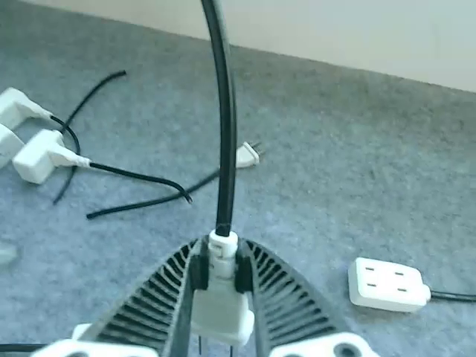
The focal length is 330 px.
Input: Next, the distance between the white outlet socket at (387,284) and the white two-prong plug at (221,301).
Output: 15.5 cm.
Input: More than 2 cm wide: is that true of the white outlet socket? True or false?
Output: True.
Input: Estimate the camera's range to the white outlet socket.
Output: 23.5 cm.
